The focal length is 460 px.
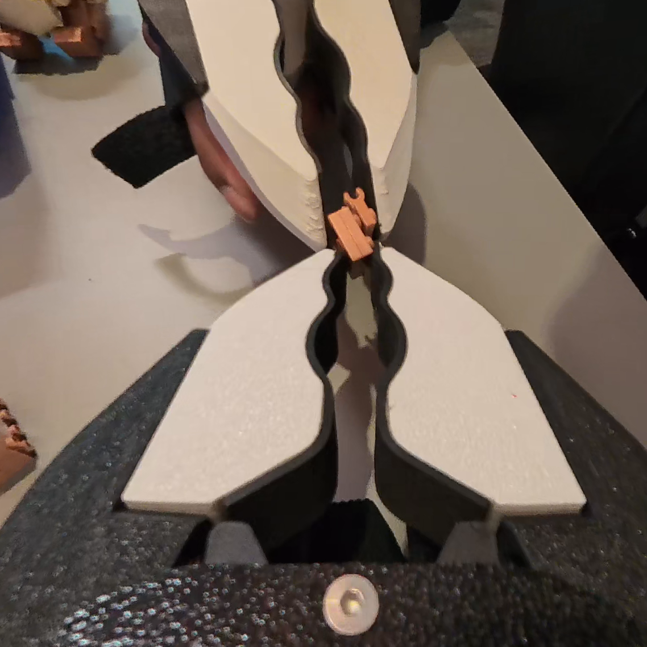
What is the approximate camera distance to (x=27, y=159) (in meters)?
0.254

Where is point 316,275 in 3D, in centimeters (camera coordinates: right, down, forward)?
(-0.1, -1.2, 11.2)

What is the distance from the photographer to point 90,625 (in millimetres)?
52

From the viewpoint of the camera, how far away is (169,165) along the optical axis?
0.191 m

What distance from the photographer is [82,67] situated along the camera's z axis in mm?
291

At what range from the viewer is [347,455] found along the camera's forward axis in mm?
179

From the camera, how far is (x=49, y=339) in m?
0.205

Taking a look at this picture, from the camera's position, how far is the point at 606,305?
0.676ft

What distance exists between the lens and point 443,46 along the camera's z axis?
0.302 meters

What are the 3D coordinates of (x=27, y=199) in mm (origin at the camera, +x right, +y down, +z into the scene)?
(-148, -64, 241)

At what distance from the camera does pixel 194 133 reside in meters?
0.161

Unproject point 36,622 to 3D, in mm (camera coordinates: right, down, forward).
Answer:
(-31, 33, 56)

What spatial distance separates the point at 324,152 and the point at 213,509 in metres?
0.226
